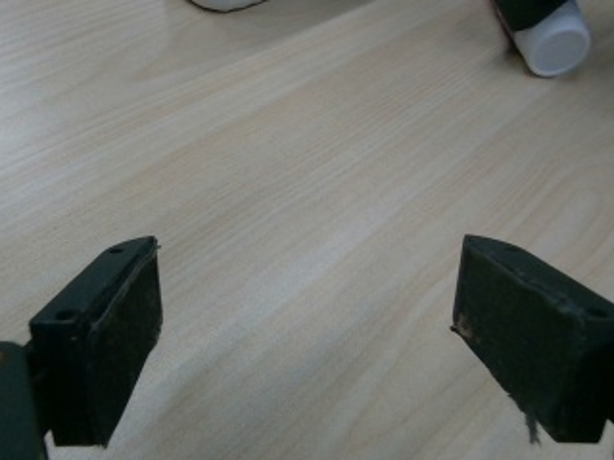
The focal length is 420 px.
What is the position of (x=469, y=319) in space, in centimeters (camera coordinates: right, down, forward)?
(3.5, 2.0, 9.4)

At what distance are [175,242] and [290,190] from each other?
5.0 cm

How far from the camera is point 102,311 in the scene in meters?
0.067

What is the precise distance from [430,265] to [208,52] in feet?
0.510

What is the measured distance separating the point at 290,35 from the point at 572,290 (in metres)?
0.207

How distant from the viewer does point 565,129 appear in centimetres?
21.3

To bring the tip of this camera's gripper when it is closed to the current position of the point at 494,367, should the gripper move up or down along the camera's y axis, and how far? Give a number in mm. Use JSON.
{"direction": "down", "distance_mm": 20}

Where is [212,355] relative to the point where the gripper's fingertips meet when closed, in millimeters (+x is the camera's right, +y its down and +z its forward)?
(-30, 31, 12)

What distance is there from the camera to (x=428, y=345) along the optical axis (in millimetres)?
137

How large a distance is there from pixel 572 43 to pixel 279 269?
0.657 feet

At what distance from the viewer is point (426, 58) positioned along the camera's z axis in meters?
0.236

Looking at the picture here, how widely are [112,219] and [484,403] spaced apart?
139 millimetres

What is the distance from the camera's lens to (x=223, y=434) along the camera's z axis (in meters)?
0.114

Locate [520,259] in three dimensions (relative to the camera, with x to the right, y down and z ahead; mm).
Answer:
(42, 6, 86)

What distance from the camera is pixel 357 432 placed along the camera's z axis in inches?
4.69

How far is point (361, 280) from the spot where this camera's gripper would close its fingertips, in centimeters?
4.0

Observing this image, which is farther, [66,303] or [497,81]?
[497,81]

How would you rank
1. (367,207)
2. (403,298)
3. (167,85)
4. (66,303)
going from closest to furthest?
(66,303), (403,298), (367,207), (167,85)

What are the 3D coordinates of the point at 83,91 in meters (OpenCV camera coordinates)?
(-0.105, -0.065, 0.187)

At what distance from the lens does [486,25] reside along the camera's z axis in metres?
0.265

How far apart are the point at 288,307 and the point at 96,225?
0.076m

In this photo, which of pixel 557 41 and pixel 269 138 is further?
pixel 557 41

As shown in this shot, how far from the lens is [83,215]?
14.8 centimetres

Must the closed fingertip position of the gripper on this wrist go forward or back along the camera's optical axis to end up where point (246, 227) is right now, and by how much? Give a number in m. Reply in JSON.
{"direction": "forward", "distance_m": 0.041}

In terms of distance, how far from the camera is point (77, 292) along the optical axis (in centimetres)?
7.0

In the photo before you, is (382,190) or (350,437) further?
(382,190)

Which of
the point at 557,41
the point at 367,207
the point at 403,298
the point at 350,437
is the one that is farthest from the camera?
the point at 557,41
